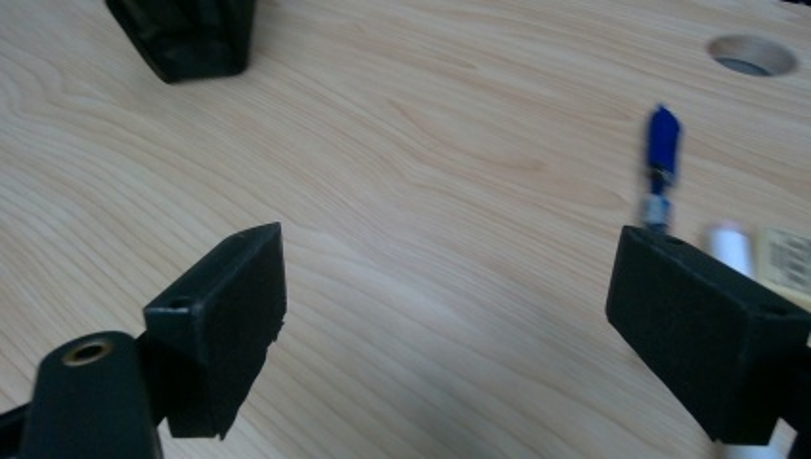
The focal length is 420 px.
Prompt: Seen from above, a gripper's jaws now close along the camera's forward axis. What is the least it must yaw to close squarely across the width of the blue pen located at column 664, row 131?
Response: 67°.

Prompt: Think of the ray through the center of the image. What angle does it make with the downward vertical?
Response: 37°.

